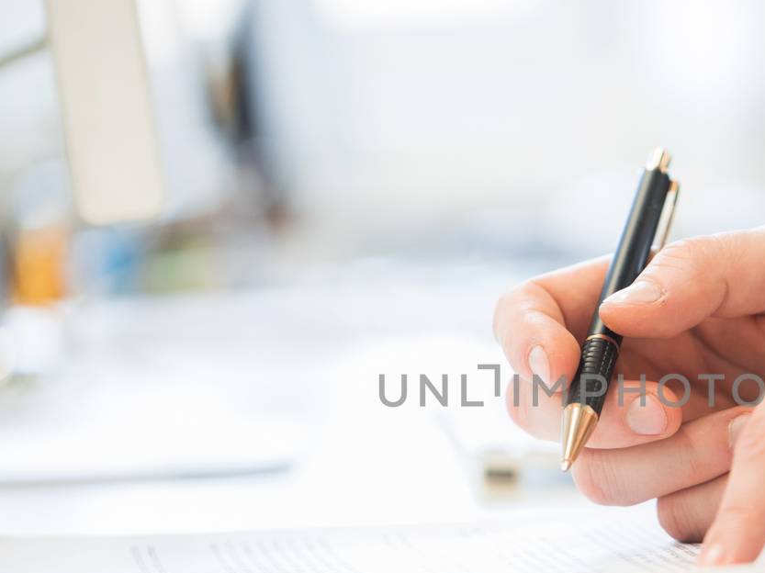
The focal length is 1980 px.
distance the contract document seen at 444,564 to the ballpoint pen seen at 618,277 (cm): 11.7
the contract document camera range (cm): 57.7
